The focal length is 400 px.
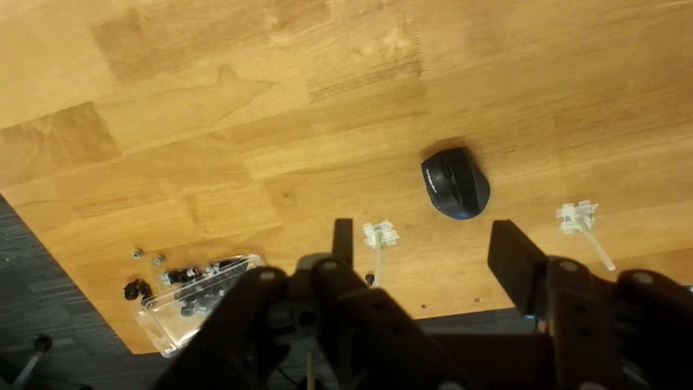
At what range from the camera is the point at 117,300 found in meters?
0.694

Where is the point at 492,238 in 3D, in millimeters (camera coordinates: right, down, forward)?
(60, 17, 166)

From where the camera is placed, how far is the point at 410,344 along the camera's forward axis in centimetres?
8.2

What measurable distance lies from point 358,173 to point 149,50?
284 mm

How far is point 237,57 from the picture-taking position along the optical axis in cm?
45.1

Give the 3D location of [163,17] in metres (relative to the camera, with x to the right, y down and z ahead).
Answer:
(-0.203, -0.197, 0.437)

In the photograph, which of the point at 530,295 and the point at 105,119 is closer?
the point at 530,295

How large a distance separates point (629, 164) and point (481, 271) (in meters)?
0.229

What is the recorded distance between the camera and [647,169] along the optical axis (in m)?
0.468

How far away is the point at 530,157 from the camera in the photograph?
477mm

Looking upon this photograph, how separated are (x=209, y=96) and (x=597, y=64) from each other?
433mm

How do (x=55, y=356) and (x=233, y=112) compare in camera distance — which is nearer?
(x=233, y=112)

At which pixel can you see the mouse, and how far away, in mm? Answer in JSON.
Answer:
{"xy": [456, 184], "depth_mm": 473}

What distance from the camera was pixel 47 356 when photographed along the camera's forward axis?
2.152 m

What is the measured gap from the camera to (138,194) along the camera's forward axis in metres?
0.567

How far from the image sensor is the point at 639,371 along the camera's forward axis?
111 millimetres

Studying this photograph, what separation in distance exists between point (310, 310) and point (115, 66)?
0.482 meters

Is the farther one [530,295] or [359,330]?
[530,295]
